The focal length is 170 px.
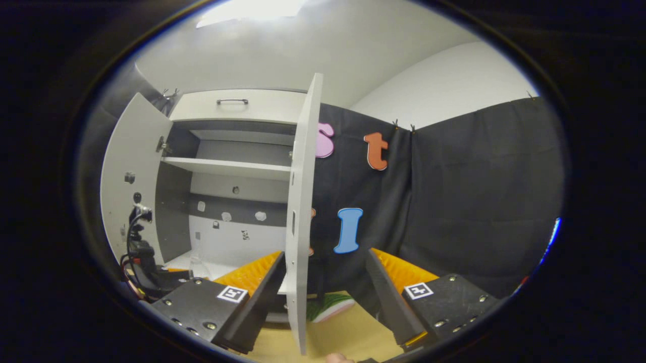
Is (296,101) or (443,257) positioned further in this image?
(443,257)

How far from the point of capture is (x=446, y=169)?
753 mm

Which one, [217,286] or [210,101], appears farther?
[210,101]

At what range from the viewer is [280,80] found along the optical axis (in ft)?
5.819

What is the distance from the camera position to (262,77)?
1660 millimetres

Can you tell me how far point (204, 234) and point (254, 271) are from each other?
675mm

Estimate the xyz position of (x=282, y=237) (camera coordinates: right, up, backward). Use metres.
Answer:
(-0.181, -0.257, -0.657)

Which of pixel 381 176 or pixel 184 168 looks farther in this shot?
pixel 381 176

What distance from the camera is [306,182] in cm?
19.5

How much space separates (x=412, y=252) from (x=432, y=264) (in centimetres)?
17.9

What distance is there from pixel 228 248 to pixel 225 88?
73.0 centimetres

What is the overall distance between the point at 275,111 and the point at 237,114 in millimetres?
119

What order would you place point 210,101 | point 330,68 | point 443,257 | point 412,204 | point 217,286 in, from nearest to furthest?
point 217,286, point 210,101, point 443,257, point 412,204, point 330,68

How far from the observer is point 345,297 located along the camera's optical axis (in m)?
0.645

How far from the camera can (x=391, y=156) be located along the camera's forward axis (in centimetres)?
94.8

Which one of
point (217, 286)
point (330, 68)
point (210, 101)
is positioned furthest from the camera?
point (330, 68)

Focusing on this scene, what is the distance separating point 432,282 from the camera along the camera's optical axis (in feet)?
0.209

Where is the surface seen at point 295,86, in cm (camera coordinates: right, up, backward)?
(-40.8, 164.4, -194.2)

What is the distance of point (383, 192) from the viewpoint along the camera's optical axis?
92.4 centimetres

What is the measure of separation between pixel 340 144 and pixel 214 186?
67.7 centimetres

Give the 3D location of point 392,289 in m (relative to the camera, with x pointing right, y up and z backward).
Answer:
(0.042, -0.073, -0.073)

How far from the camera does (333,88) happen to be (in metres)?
2.019

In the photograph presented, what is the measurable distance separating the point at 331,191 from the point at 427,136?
2.585 ft
